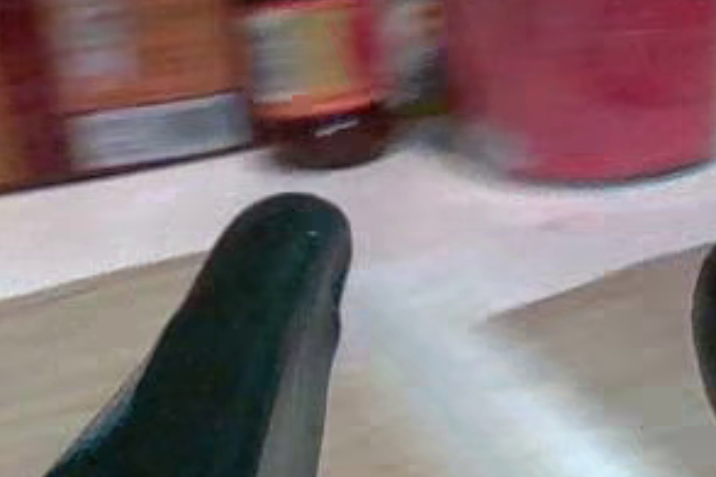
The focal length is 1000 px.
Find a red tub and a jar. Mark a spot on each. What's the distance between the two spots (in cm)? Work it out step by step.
Red tub: at (590, 47), depth ≈ 32.9 cm
Jar: at (310, 3), depth ≈ 38.5 cm
Offset across the image ≈ 10.4 cm
Depth offset = 38.5 − 32.9 = 5.6 cm
Total distance = √(offset across the image² + depth offset²) = √(10.4² + 5.6²) = 11.8 cm
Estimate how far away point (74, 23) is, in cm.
40.1
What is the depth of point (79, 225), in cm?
37.6
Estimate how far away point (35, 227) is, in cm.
37.7
